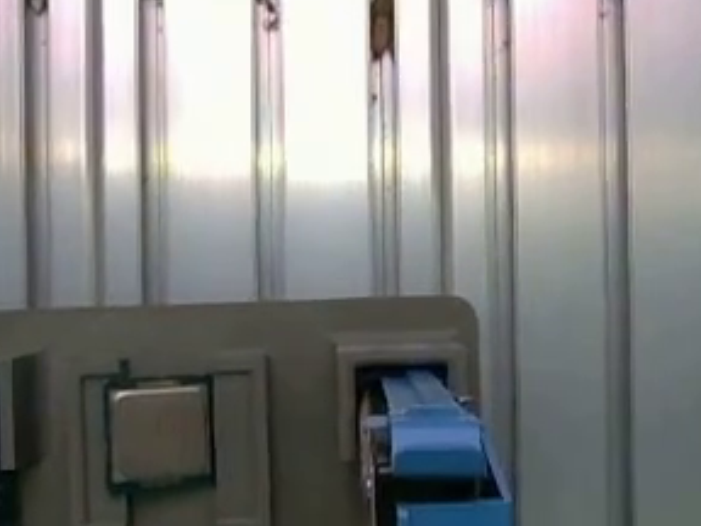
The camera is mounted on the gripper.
### Depth of the disk at pixel <441, 515> from the viewer? Answer in metres. Tell me briefly.
About 0.173 meters from the camera.

### Check which of the surface at <337, 359> and the surface at <495, 30> is farther from the camera. Tell me briefly.
It would be the surface at <495, 30>.

### Next, the distance between the disk at pixel <441, 515> and the surface at <139, 225>. Answer in metres. Tell me briefly.
It comes to 0.194 meters.

### How far into the scene is the surface at <556, 295>, counting from the camera? Answer in metres. Tell me briefly.
I'd estimate 0.335 meters.

